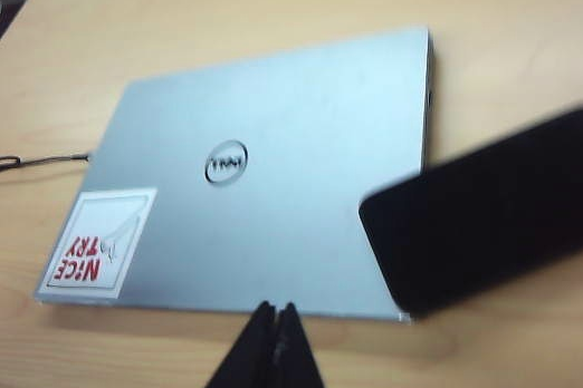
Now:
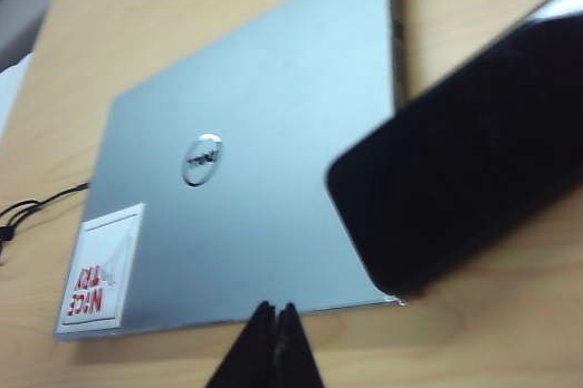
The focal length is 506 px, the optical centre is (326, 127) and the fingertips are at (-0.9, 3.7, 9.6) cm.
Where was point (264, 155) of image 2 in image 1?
[292, 173]
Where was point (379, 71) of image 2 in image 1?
[412, 130]
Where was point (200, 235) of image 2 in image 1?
[217, 230]
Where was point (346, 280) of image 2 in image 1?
[363, 295]
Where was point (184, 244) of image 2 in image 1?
[199, 235]
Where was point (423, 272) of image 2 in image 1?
[438, 300]
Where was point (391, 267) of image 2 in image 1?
[412, 291]
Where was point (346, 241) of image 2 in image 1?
[374, 263]
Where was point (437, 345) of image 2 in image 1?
[430, 361]
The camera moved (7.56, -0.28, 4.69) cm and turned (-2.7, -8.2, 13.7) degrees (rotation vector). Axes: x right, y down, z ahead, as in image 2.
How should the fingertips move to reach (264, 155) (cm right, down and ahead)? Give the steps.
In image 1: (292, 173)
Lens distortion: small
Without the rotation = (292, 173) rotated by (2.7, 8.2, -13.7) degrees = (373, 147)
Disparity in x = 373 − 264 = 109 px
Pixels from centre = 373 − 326 = 47 px
Depth = (focal length × move right − pixels from centre × move ahead) / disparity = (506 × 7.56 − 47 × 4.69) / 109 = (3825.36 − 220.43) / 109 = 3604.93 / 109 = 33.1 cm
Right of the camera = (x − centre x) × depth / focal length = (264 − 326) × 33.1 / 506 = -4.1 cm
Down from the camera = (y − centre y) × depth / focal length = (155 − 127) × 33.1 / 506 = 1.8 cm
From the fingertips = (right, down, depth) − fingertips = (-4.1, 1.8, 33.1) − (-0.9, 3.7, 9.6) = (-3.2, -1.9, 23.5) cm
Is that point where the fingertips would close? no
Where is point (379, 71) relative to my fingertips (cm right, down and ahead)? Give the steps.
In image 1: (412, 130)
Lens distortion: small
Without the rotation = (412, 130) rotated by (2.7, 8.2, -13.7) degrees = (484, 76)
Disparity in x = 484 − 379 = 105 px
Pixels from centre = 484 − 326 = 158 px
Depth = (focal length × move right − pixels from centre × move ahead) / disparity = (506 × 7.56 − 158 × 4.69) / 105 = (3825.36 − 741.02) / 105 = 3084.34 / 105 = 29.4 cm
Right of the camera = (x − centre x) × depth / focal length = (379 − 326) × 29.4 / 506 = 3.1 cm
Down from the camera = (y − centre y) × depth / focal length = (71 − 127) × 29.4 / 506 = -3.3 cm
From the fingertips = (right, down, depth) − fingertips = (3.1, -3.3, 29.4) − (-0.9, 3.7, 9.6) = (4.0, -7.0, 19.8) cm
Is that point where the fingertips would close? no
